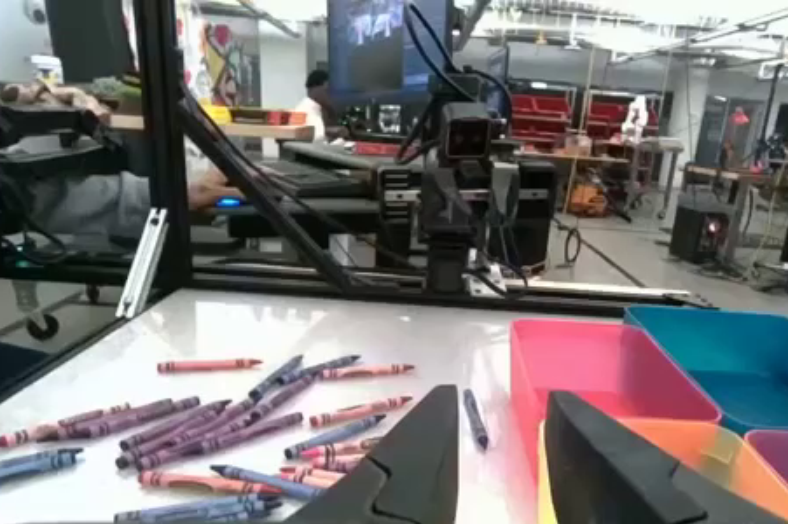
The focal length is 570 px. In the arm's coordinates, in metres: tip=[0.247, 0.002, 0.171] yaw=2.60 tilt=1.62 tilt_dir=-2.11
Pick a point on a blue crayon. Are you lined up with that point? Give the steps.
Blue crayon: pixel (341, 434)
Going straight down, the gripper lands: below the picture
Error right in the picture ≈ -0.074 m
Error up in the picture ≈ 0.225 m
Picture right, in the arm's axes = (cos(yaw), sin(yaw)) = (cos(2.60), sin(2.60)) = (-0.857, 0.516)
Picture up, in the arm's axes = (-sin(yaw), cos(yaw)) = (-0.516, -0.857)
Move = error right · picture right + error up · picture up = -0.074 · (-0.857, 0.516) + 0.225 · (-0.516, -0.857) = (-0.053, -0.231) m
Goal = tip + move = (0.247, 0.002) + (-0.053, -0.231) = (0.194, -0.229) m
Distance to move = √((-0.053)² + (-0.231)²) = 0.237 m
Lined up (within 0.02 m)? 0.237 ≥ 0.02, so no
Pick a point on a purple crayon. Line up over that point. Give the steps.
Purple crayon: pixel (210, 444)
Going straight down, the gripper lands: below the picture
Error right in the picture ≈ -0.150 m
Error up in the picture ≈ 0.207 m
Picture right, in the arm's axes = (cos(yaw), sin(yaw)) = (cos(2.60), sin(2.60)) = (-0.857, 0.516)
Picture up, in the arm's axes = (-sin(yaw), cos(yaw)) = (-0.516, -0.857)
Move = error right · picture right + error up · picture up = -0.150 · (-0.857, 0.516) + 0.207 · (-0.516, -0.857) = (0.022, -0.255) m
Goal = tip + move = (0.247, 0.002) + (0.022, -0.255) = (0.269, -0.253) m
Distance to move = √(0.022² + (-0.255)²) = 0.256 m
Lined up already (within 0.02 m)? 0.256 ≥ 0.02, so no
